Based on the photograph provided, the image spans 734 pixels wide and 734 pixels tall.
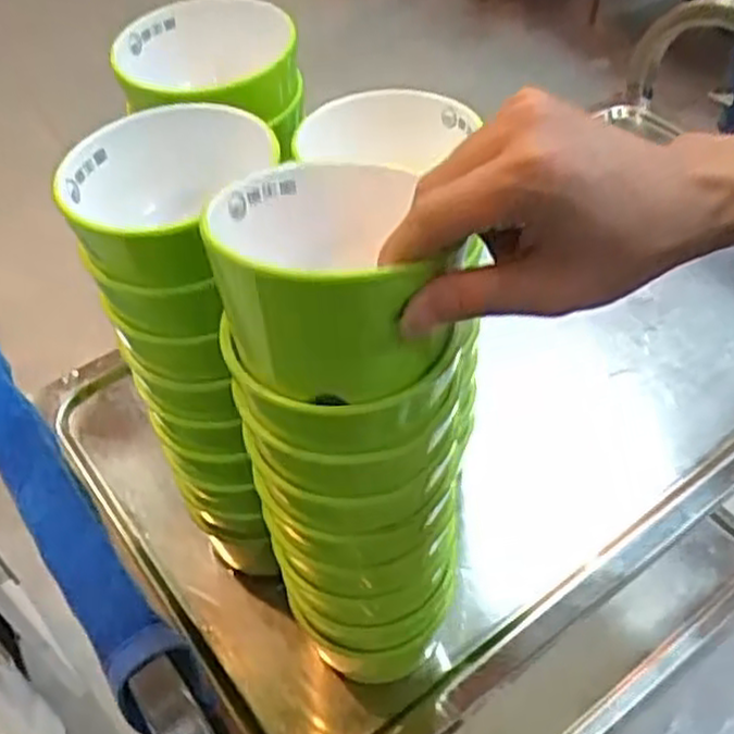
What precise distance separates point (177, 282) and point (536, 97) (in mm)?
199

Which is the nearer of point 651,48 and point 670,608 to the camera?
point 651,48

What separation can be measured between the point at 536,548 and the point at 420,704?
0.810ft

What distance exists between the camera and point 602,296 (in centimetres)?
30.9

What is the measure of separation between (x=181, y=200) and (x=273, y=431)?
15.8cm

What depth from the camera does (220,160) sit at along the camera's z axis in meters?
0.457

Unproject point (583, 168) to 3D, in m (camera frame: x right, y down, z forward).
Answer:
(0.073, -0.067, 0.278)

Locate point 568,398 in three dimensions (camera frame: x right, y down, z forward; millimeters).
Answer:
(175, 27, 726)

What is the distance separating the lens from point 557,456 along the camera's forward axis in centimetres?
75.2

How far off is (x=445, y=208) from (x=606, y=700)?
952mm

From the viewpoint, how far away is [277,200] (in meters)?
0.378

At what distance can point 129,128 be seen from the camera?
17.43 inches

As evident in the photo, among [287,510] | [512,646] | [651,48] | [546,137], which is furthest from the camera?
[651,48]

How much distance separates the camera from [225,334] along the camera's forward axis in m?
0.367

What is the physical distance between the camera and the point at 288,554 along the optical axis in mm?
462

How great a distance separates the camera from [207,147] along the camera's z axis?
45.7 cm

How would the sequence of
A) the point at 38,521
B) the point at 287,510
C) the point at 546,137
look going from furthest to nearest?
1. the point at 38,521
2. the point at 287,510
3. the point at 546,137

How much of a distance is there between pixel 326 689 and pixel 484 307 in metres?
0.365

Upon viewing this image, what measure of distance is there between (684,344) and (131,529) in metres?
0.492

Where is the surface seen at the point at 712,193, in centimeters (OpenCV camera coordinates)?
(12.6, -6.4, 30.3)

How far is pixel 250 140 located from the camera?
43.4 cm

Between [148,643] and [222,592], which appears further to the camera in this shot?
[222,592]

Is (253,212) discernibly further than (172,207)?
No
